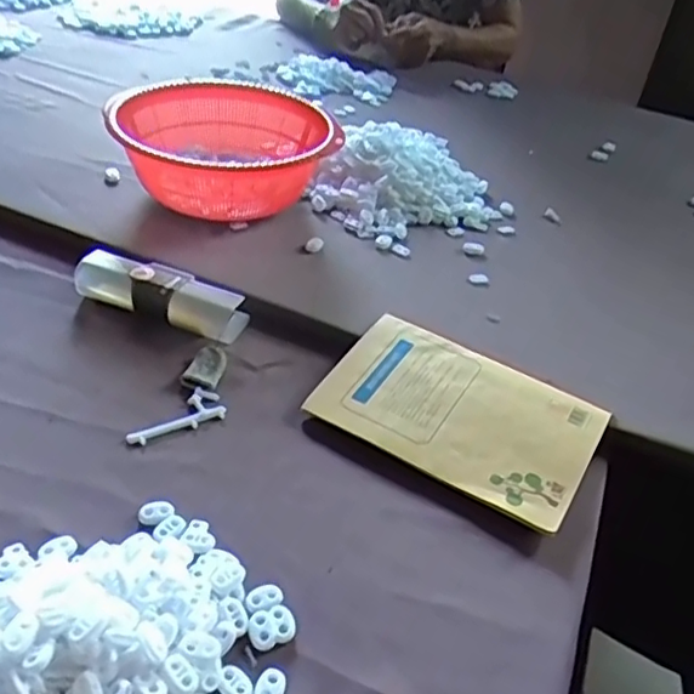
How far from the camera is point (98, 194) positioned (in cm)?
80.2

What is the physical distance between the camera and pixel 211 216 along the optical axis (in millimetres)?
770

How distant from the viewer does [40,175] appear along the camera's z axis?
832 millimetres

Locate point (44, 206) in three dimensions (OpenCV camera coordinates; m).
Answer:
(-0.324, -0.150, 0.770)

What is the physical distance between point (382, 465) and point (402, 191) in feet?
1.353

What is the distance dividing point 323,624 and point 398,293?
40.9 cm

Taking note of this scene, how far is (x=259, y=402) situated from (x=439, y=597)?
0.708ft

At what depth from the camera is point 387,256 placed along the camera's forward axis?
769 mm

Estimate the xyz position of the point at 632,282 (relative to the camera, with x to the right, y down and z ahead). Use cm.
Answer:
(29.0, -6.6, 72.8)

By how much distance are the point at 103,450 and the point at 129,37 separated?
41.59 inches

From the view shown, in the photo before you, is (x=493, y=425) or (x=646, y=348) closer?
(x=493, y=425)

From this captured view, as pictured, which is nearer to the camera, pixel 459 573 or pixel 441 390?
pixel 459 573

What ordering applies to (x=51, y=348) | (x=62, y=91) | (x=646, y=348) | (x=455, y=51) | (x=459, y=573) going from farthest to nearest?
(x=455, y=51), (x=62, y=91), (x=646, y=348), (x=51, y=348), (x=459, y=573)

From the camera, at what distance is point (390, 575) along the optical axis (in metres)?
0.466

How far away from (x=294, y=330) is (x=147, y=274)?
14.1 centimetres

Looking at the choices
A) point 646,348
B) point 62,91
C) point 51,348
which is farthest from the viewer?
point 62,91

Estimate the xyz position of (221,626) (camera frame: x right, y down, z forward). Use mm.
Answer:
(-71, 159, 407)

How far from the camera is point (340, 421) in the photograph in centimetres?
55.6

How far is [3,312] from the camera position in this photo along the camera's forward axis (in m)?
0.638

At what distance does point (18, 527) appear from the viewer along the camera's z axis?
0.462 m

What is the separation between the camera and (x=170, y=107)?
0.866m

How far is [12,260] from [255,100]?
336 mm

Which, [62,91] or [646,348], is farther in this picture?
[62,91]
